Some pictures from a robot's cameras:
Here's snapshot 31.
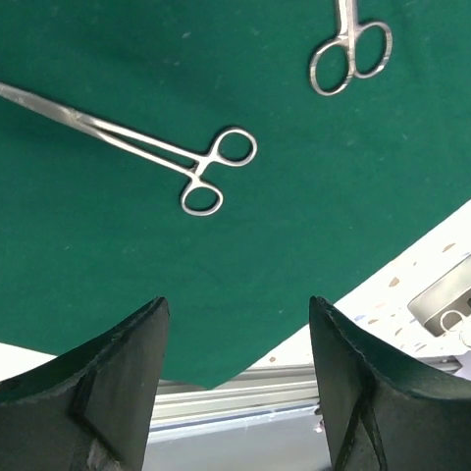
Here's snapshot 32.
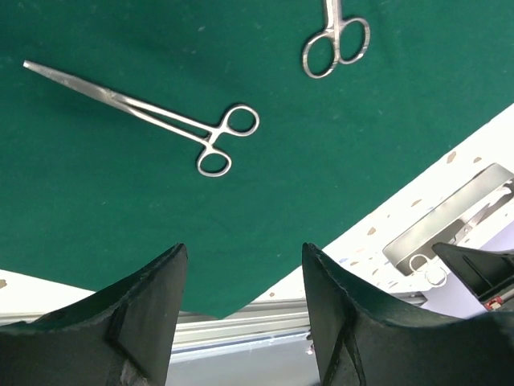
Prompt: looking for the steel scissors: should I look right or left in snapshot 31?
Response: right

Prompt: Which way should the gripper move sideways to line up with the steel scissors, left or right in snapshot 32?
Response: right

